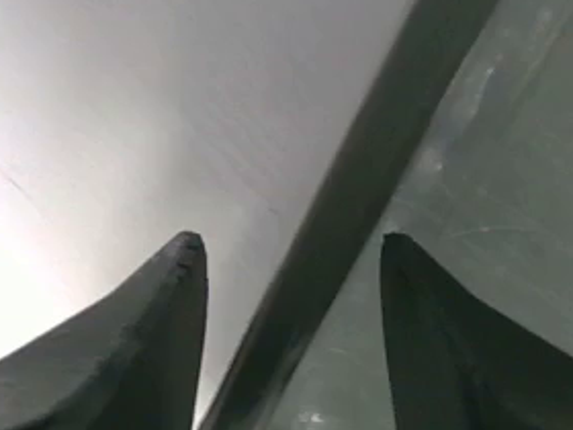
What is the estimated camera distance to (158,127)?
0.172 m

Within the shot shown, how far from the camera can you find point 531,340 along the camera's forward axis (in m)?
0.095

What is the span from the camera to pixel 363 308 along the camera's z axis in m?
0.188

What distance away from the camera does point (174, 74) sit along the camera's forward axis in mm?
163

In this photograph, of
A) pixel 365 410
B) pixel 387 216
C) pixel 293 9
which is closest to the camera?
pixel 293 9

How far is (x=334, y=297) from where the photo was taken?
0.614ft

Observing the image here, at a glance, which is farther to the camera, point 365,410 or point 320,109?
point 365,410

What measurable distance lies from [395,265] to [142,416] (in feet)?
0.179

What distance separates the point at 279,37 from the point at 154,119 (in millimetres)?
35

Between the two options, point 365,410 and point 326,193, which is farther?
point 365,410

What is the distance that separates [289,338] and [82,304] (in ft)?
0.181

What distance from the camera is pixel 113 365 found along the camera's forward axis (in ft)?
0.286

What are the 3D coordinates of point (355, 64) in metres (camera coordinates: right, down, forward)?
(0.013, -0.029, 0.153)

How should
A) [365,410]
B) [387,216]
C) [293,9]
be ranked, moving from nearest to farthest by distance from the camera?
[293,9]
[387,216]
[365,410]

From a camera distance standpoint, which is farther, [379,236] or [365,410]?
[365,410]

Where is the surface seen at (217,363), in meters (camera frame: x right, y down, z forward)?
(-0.017, 0.038, 0.208)

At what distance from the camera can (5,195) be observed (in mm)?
193

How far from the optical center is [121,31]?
0.160 m

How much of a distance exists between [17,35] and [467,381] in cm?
12.5

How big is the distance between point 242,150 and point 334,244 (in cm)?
3.0

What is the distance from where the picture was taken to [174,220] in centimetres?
18.6

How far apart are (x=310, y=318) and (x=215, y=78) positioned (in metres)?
0.064

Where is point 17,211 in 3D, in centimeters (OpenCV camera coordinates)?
(-6.5, -0.1, 19.5)
